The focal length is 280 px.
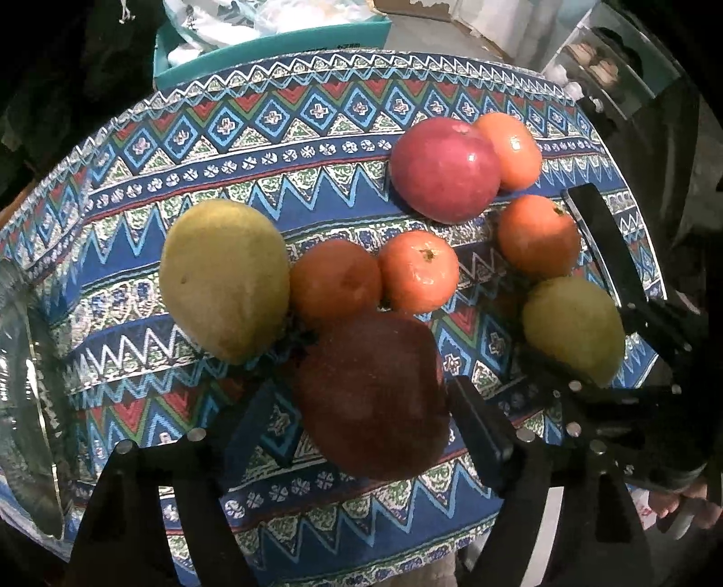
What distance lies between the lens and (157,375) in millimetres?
119

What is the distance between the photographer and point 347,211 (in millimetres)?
172

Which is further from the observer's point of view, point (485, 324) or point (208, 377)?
point (485, 324)

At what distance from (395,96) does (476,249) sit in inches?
5.93

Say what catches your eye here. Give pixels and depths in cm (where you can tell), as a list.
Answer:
- dark red apple (375, 393): 9.7 cm
- patterned tablecloth (316, 158): 17.4 cm
- teal box (271, 45)

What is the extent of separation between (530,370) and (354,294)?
0.115 metres

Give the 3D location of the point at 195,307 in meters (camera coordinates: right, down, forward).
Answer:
(-0.061, 0.001, 0.089)

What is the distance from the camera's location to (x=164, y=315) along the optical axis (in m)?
0.128

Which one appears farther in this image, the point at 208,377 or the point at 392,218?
the point at 392,218

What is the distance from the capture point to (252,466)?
0.122 m

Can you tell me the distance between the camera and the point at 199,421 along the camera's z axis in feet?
0.397

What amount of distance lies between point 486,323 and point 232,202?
0.165 m

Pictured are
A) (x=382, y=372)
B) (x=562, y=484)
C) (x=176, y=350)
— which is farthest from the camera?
(x=176, y=350)

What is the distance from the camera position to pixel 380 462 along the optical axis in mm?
98

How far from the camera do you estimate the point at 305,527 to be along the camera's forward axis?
0.387 ft

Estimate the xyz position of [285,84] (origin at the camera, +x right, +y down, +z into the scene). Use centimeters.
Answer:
(-6.0, -18.0, 16.6)

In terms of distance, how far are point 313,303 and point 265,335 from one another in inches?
0.97

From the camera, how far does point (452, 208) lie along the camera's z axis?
5.90 inches
